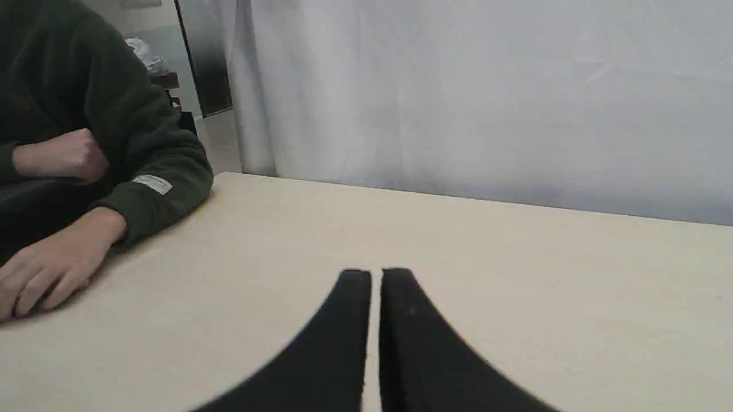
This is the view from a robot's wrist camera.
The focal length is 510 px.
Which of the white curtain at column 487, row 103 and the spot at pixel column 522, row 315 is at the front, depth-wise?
Should be the spot at pixel column 522, row 315.
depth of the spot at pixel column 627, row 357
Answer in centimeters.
The spot at pixel column 627, row 357 sits about 41.7 cm away.
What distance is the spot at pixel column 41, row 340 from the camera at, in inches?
21.4 in.
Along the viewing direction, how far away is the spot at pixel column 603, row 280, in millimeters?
It's 528 mm away.
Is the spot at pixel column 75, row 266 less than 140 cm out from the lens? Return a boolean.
true
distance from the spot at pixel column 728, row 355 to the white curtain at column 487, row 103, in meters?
approx 0.423 m
